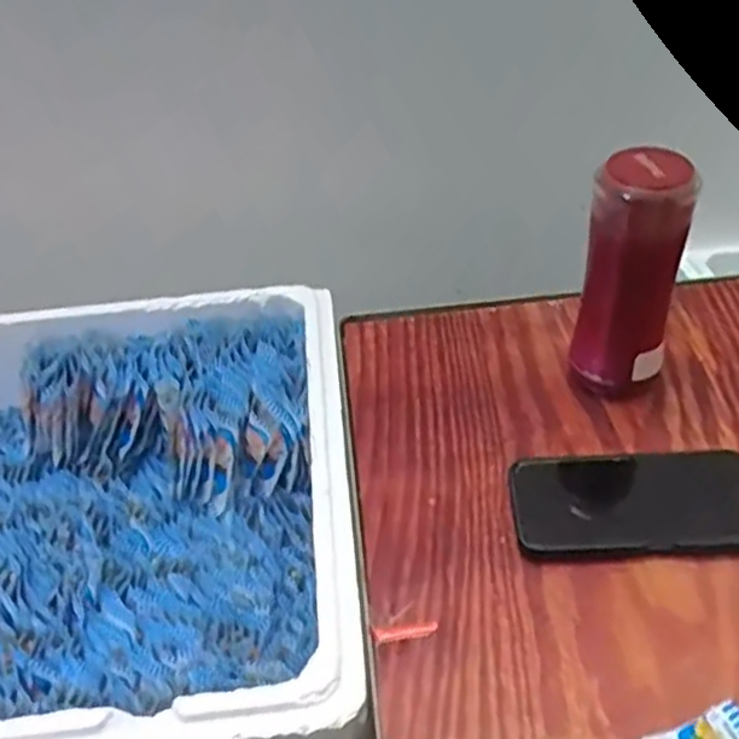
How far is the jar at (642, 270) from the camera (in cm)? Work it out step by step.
Endpoints: (655, 146), (602, 392)
Physical size ≈ 18.6 cm
Size in the image = √((655 - 602)² + (392 - 146)²) = 252 px
Focal length ≈ 770 px
Distance = focal length × physical size / size in the image = 770 × 18.6 / 252 = 56.8 cm
